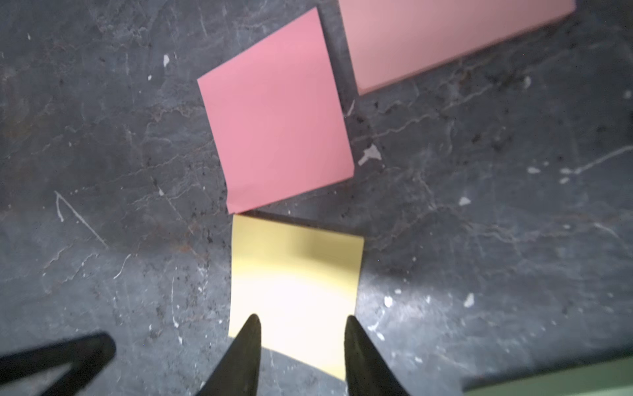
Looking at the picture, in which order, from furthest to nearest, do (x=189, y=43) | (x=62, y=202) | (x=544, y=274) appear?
(x=62, y=202), (x=189, y=43), (x=544, y=274)

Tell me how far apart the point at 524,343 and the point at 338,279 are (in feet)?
0.29

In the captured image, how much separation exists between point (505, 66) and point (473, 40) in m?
0.02

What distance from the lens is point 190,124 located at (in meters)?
0.14

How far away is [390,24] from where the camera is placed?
0.314ft

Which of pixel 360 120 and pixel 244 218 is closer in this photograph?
pixel 360 120

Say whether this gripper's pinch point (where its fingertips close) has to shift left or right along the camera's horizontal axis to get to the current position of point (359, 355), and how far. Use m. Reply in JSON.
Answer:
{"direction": "right", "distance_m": 0.017}

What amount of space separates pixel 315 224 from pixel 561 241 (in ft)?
0.35

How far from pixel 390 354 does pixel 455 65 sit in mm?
137

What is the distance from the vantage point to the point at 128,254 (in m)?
0.17

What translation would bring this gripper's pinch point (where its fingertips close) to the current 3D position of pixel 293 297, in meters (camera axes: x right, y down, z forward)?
(-0.008, 0.005, 0.040)

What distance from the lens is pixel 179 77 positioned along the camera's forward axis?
13.6cm

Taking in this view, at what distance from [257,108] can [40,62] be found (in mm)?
189

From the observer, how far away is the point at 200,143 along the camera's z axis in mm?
138

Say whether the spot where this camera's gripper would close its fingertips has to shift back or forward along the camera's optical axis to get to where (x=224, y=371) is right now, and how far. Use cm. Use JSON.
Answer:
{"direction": "back", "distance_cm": 3.0}

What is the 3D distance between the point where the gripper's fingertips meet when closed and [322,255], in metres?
0.04

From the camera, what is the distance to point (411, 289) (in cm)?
11.4

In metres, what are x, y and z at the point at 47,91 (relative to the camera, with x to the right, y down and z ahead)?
(-0.199, -0.077, 0.172)

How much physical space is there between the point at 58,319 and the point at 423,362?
12.65 inches

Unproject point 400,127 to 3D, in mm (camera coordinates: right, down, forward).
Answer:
(45, -31, 105)

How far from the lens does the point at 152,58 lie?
139 mm

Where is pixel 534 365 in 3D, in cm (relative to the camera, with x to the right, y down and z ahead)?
(10.7, 7.3, 10.3)

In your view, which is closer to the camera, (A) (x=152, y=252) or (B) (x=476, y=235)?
(B) (x=476, y=235)

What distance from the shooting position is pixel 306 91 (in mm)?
110

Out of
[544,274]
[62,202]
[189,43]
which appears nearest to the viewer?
[544,274]

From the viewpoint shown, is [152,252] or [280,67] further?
[152,252]

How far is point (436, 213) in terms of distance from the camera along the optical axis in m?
0.11
